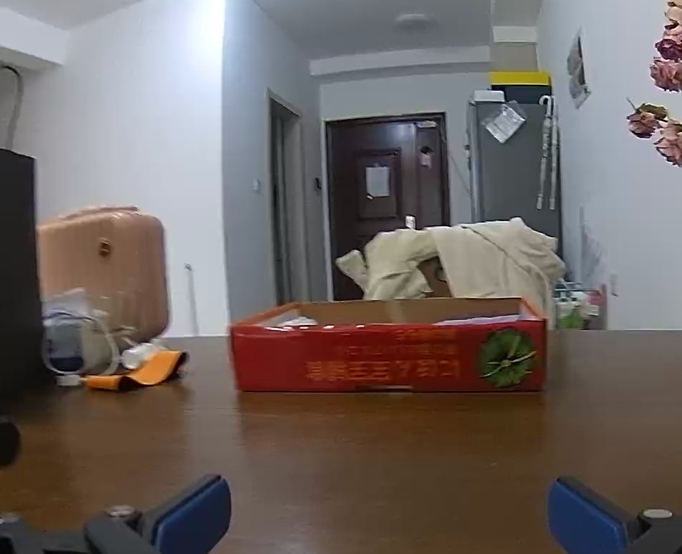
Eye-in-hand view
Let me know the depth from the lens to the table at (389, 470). Approx. 1.1 feet
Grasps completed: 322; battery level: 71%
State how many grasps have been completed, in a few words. 322 grasps
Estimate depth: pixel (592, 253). Approx. 7.5 feet
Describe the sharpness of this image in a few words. Slightly soft and grainy
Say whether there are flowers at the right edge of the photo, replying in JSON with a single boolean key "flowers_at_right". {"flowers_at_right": true}
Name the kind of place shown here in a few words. Indoors, in a home
